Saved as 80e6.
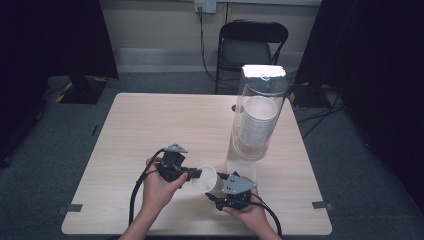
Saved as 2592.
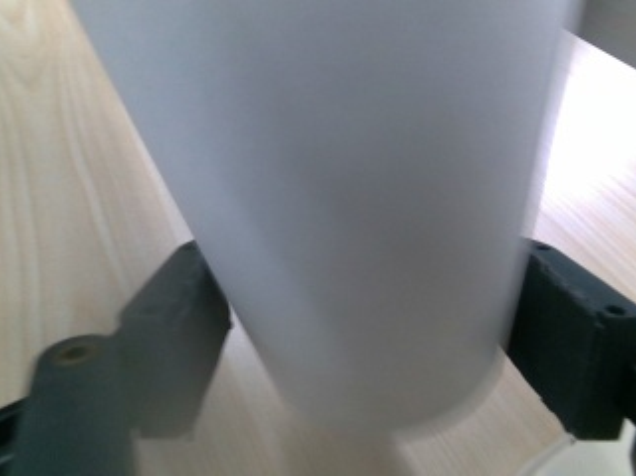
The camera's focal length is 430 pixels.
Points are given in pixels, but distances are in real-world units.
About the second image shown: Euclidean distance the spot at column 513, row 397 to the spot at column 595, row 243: 11.4 cm.
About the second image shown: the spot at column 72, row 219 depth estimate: 17.7 cm.
